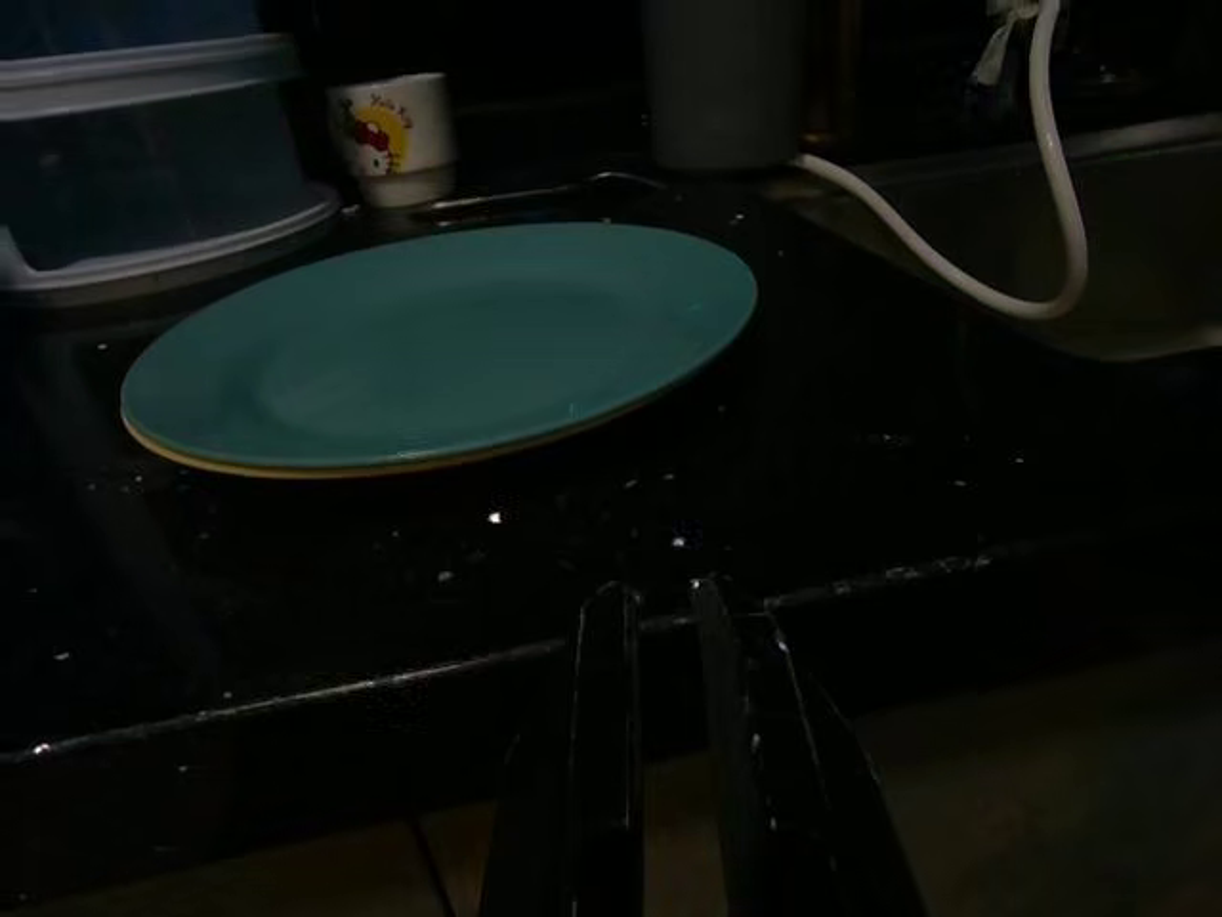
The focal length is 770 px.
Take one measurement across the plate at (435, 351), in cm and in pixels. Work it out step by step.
Physical size ≈ 20.8 cm
Edge pixels: (120, 412), (756, 290)
Size in pixels = √((756 − 120)² + (412 − 290)²) = 648 px
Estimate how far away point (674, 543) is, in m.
0.19
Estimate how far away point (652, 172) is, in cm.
56.3
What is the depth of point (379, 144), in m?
0.54
